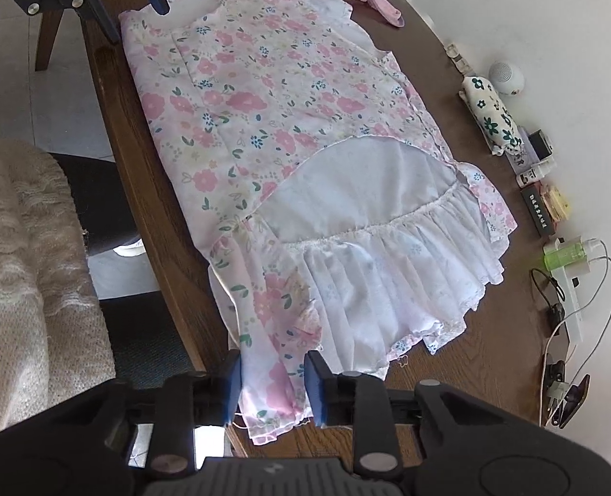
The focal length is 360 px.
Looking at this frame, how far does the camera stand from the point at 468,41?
0.70 meters

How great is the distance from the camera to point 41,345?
0.684 feet

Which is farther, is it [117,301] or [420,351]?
[117,301]

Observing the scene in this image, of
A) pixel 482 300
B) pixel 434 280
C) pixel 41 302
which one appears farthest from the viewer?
pixel 482 300

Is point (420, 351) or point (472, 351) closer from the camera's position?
point (420, 351)

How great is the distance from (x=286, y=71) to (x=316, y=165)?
0.330 feet

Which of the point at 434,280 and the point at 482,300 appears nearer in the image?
the point at 434,280

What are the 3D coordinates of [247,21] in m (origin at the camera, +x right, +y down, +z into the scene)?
(-0.050, -0.216, 0.287)

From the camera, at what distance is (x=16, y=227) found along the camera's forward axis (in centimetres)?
21.4

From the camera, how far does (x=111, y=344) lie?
311mm

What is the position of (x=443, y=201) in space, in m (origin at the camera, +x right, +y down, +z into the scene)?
(0.144, -0.049, 0.351)

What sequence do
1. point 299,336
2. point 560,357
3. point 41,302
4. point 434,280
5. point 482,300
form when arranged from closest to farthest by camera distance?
point 299,336, point 41,302, point 434,280, point 482,300, point 560,357

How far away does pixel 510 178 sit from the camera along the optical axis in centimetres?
60.5

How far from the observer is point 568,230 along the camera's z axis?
2.132 feet

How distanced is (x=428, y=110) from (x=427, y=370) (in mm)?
356

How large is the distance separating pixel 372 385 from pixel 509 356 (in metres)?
0.37

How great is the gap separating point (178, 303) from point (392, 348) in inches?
5.83

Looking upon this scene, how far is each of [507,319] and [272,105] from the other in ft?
1.19

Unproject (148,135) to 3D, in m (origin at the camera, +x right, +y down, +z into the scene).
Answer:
(-0.091, -0.068, 0.190)

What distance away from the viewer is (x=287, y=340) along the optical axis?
17.3 cm

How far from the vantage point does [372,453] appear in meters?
0.06

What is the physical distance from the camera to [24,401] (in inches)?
7.11

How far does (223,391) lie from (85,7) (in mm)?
226
